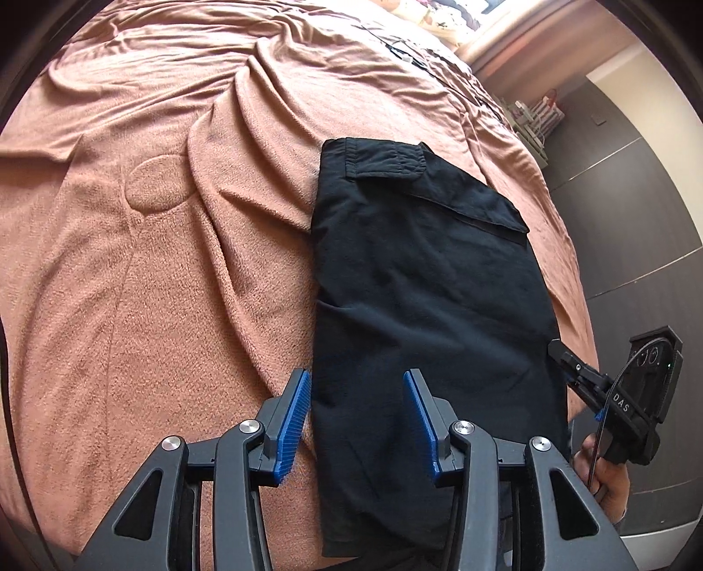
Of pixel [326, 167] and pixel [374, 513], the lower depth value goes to pixel [374, 513].
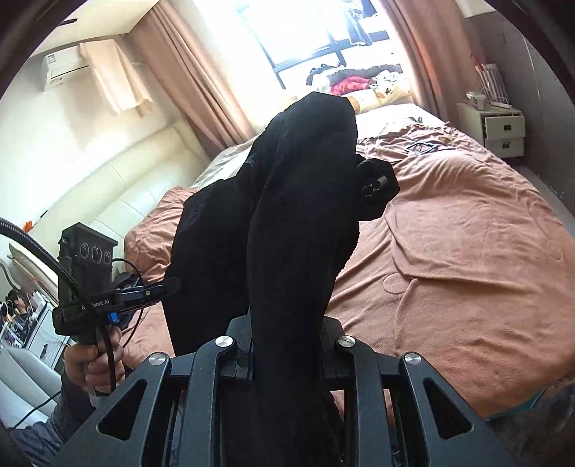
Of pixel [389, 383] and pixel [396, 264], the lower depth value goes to pixel [389, 383].
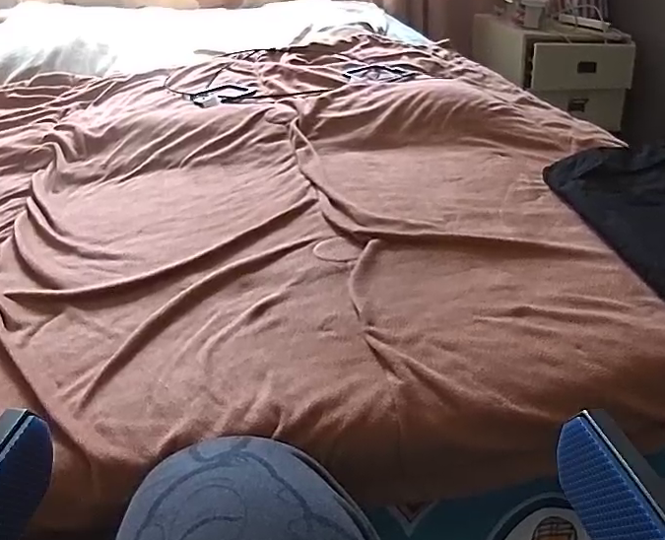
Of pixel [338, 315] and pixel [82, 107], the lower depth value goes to pixel [338, 315].
